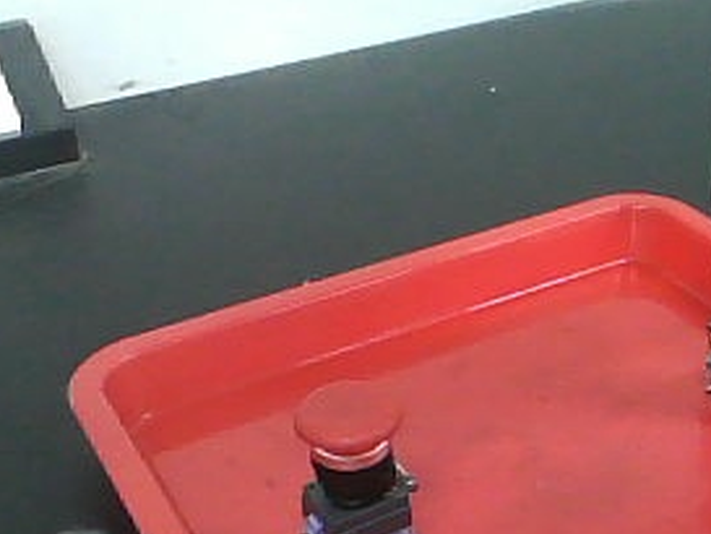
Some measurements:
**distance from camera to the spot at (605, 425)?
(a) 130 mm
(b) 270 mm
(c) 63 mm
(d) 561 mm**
d

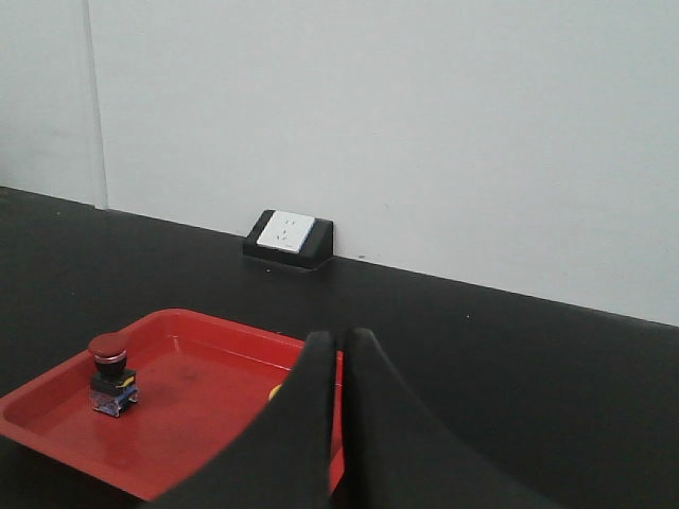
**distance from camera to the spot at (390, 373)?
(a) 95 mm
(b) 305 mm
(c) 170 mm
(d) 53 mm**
a

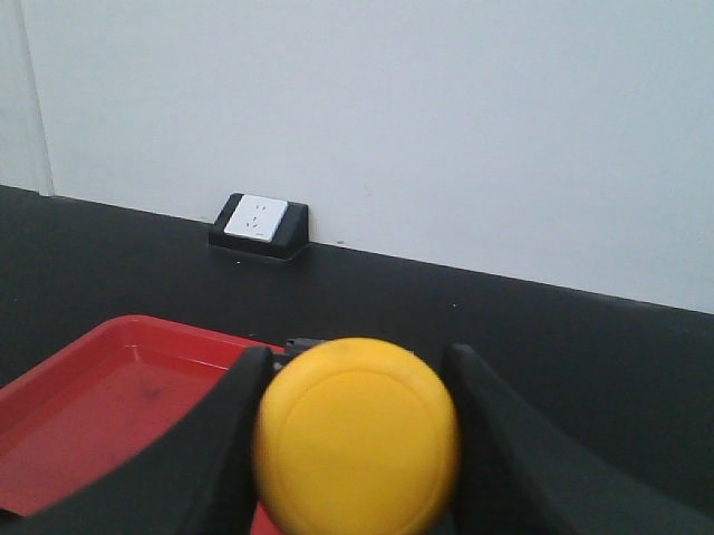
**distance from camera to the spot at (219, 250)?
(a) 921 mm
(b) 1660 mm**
a

